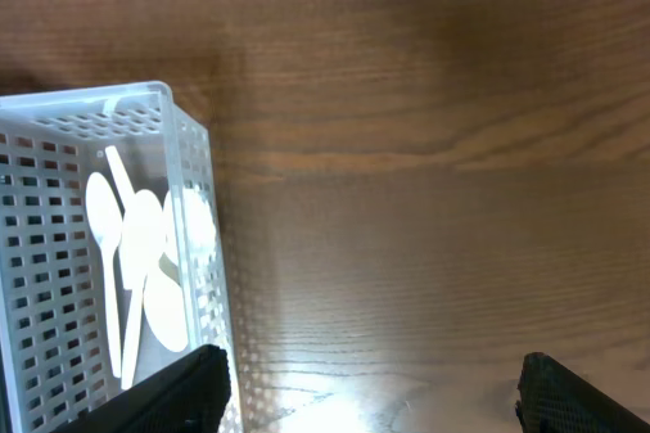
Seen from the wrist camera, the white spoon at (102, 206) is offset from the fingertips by 8.5 inches to the left.
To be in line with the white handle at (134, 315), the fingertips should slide 7.7 inches to the left.
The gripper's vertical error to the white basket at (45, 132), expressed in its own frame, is 0.4 inches up.
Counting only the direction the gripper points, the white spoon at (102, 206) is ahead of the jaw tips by 9.2 inches.
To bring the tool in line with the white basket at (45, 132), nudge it left.
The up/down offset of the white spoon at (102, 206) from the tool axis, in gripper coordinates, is 1.9 inches down.
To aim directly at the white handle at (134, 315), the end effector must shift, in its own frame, down.
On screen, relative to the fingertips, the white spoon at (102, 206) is higher.
